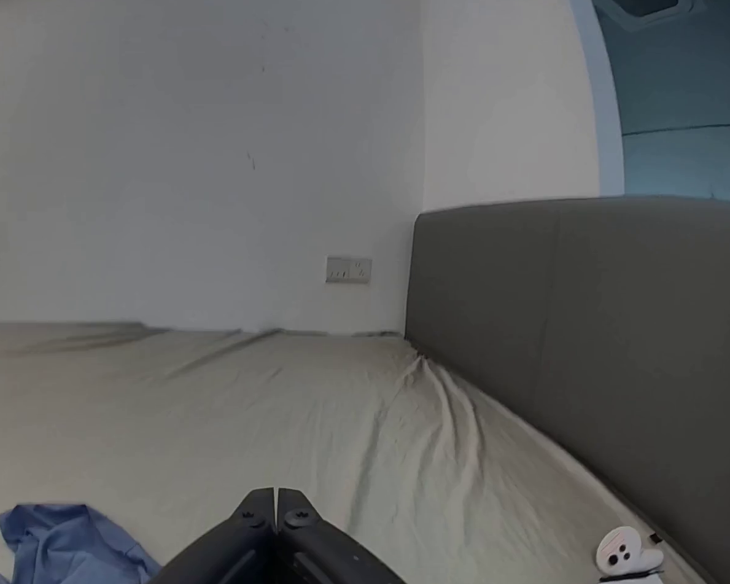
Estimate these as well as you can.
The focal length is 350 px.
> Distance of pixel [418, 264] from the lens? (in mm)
1322 millimetres
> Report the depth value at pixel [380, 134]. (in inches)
52 inches
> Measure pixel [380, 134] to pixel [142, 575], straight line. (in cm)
147 centimetres
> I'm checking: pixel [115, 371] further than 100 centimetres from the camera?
no
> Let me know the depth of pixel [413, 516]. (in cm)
41 centimetres
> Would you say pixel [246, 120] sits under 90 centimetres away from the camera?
no
